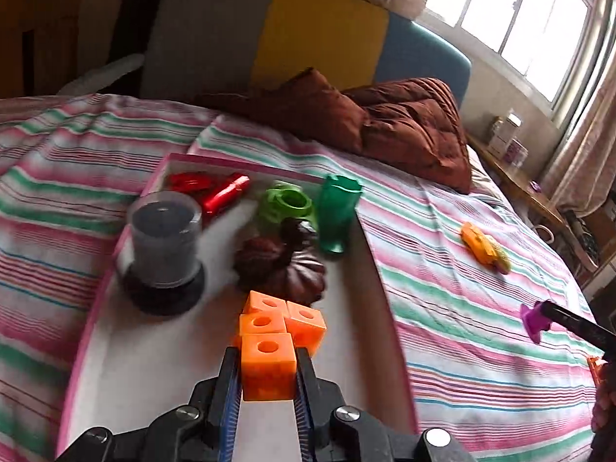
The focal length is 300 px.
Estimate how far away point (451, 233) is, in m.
0.385
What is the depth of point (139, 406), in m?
0.148
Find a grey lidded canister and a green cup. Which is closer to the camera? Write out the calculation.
Grey lidded canister: at (165, 239), depth ≈ 15.4 cm
Green cup: at (337, 215), depth ≈ 25.8 cm
Compare the depths: 15.4 < 25.8
Closer to the camera: grey lidded canister
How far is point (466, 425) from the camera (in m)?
0.181
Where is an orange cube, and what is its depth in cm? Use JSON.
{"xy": [268, 367], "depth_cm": 10.2}
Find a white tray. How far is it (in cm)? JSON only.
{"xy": [155, 374], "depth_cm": 16.3}
